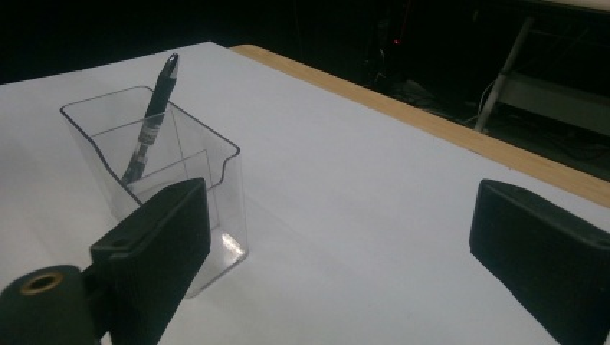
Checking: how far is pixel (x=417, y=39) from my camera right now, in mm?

Approximately 2025mm.

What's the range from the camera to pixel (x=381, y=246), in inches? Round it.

Pixel (x=381, y=246) sits about 10in away.

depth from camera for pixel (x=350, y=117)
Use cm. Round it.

Maybe 44cm.

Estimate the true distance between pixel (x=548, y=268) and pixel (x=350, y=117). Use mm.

Looks like 389mm.

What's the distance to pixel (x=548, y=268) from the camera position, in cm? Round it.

The depth is 7cm.

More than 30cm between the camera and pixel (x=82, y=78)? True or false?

true

